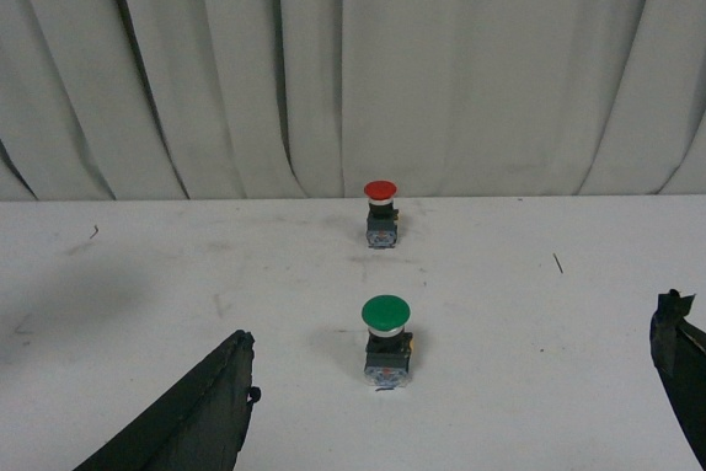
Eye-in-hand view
the green-capped button seen at column 386, row 311 span across = 0.037 m.
depth to the red-capped button seen at column 378, row 191 = 0.572 m.
